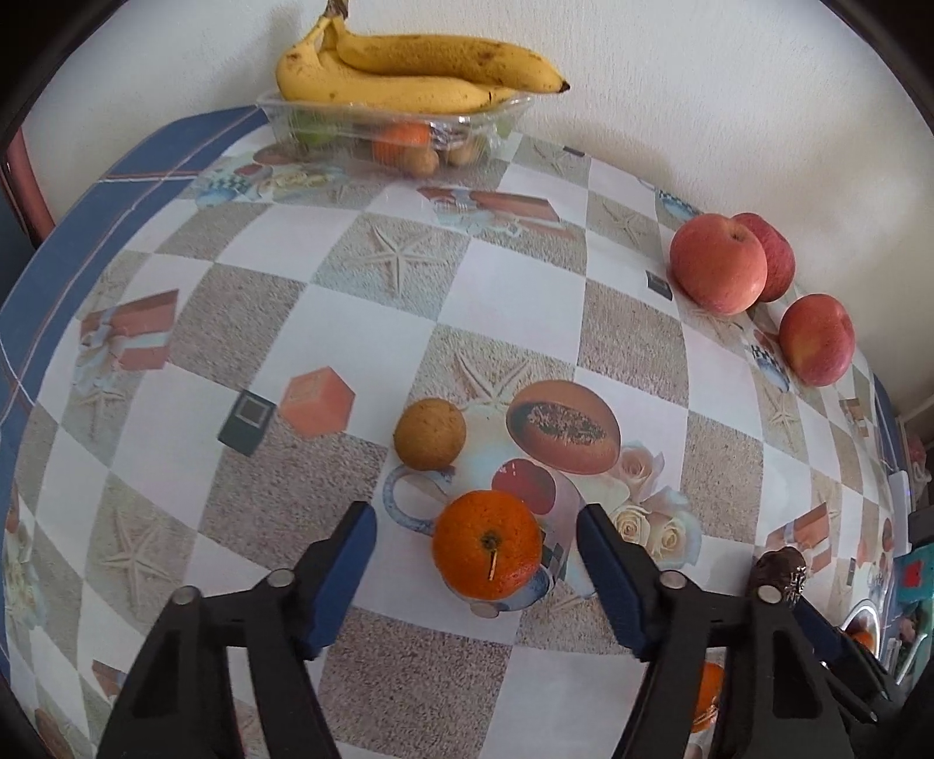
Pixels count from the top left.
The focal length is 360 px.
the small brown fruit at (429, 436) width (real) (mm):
25
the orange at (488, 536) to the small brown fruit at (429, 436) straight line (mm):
37
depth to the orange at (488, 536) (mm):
105
